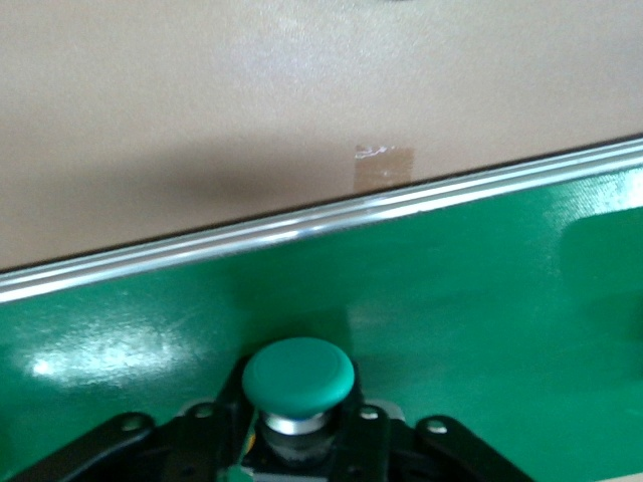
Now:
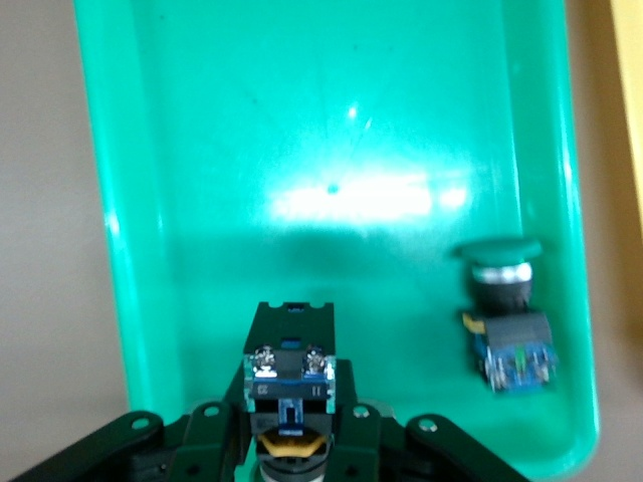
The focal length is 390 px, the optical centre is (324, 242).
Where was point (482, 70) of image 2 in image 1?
out of view
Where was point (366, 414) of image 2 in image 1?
on the gripper
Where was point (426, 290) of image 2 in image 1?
out of view
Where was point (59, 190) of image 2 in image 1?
out of view
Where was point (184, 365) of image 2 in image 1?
out of view
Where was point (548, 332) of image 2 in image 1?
out of view
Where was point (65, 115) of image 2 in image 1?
out of view
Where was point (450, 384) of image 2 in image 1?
out of view
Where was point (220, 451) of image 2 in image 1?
on the gripper
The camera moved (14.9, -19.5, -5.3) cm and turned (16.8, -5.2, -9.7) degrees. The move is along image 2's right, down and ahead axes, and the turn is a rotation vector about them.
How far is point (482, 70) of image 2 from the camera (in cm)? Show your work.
Same point in image 1: out of view, so can't triangulate
Depth by eye ≈ 21.9 cm
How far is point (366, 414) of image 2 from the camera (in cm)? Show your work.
Same point in image 1: it moves with the camera, so can't triangulate
Depth by eye ≈ 11.6 cm
